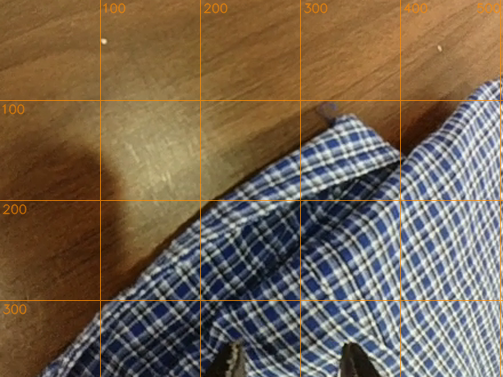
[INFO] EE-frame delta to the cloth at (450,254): right 2 inches, up 0 inches and forward 1 inch
